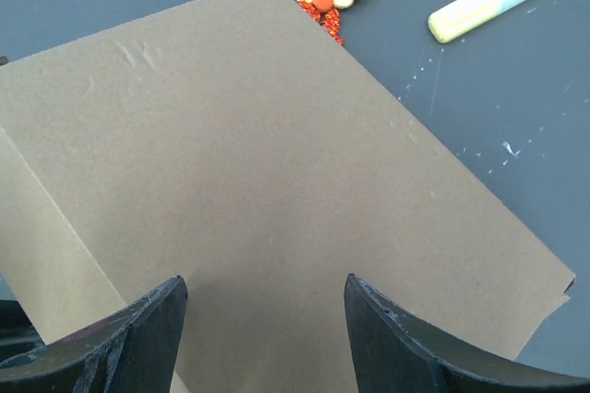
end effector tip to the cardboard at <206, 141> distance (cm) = 7.7
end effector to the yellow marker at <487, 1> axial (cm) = 22.1
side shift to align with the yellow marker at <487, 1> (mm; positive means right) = 155
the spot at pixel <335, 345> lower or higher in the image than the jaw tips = lower
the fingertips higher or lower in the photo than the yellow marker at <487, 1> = lower
